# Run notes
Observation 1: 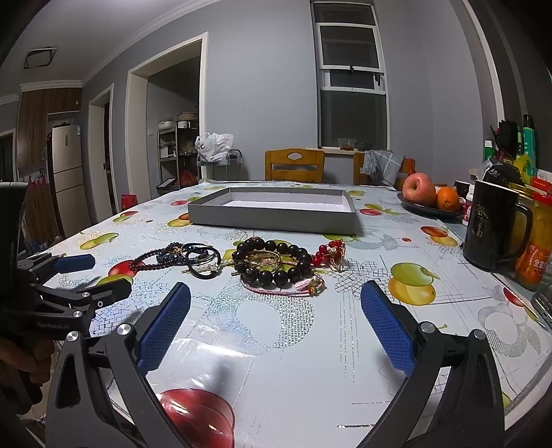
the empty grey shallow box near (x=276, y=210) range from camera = 32.9 cm
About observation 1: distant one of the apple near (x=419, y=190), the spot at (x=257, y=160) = The spot at (x=257, y=160)
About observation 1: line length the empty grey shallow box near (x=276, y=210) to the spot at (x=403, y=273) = 20.5 cm
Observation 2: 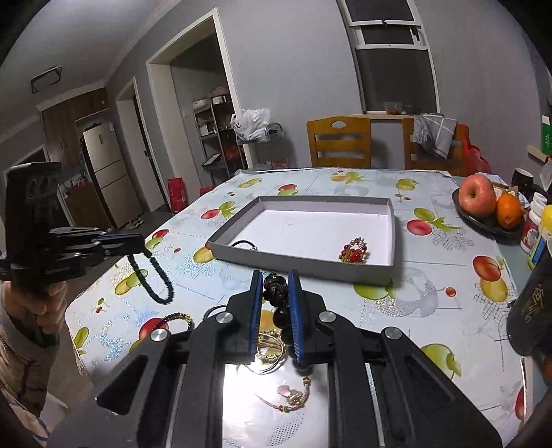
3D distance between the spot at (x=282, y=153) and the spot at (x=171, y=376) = 162.3 cm
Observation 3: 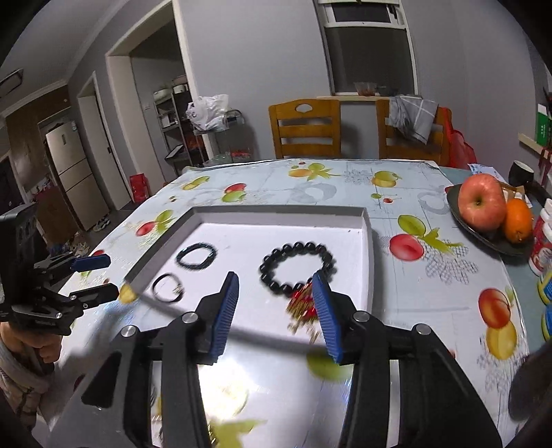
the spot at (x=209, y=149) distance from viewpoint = 151.9 cm
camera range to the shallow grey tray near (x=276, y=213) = 32.1 cm
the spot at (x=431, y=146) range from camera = 80.6 cm
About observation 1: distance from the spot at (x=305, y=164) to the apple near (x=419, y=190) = 102.8 cm
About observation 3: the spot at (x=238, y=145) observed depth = 143.1 cm
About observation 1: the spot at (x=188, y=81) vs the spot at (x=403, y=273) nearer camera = The spot at (x=403, y=273)
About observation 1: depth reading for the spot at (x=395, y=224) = 36.7 cm
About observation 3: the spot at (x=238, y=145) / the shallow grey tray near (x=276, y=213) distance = 126.8 cm
